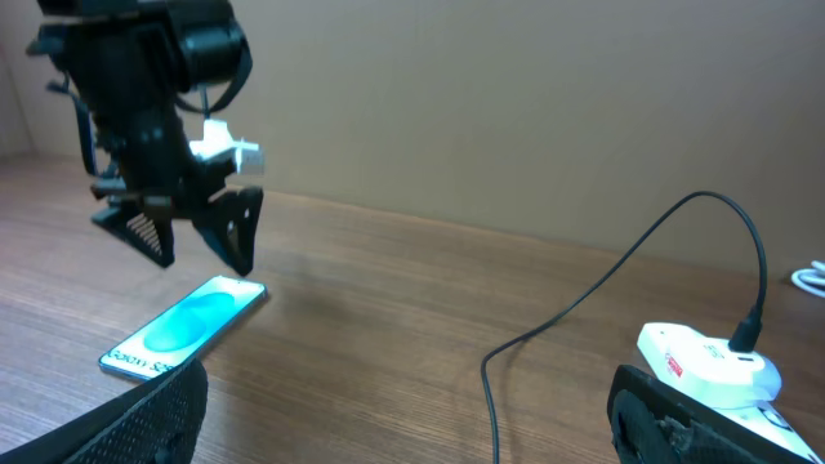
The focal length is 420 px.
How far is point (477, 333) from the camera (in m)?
0.405
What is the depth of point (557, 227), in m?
0.603
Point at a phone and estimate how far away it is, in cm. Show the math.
Pixel: (173, 339)
Opposite edges: (123, 374), (252, 282)
Apparent size = √((252 - 123)² + (374 - 282)²) = 158 px
Physical size ≈ 14.4 cm
Depth = focal length × physical size / apparent size = 420 × 14.4 / 158 = 38.3 cm
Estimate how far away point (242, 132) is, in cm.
70.1
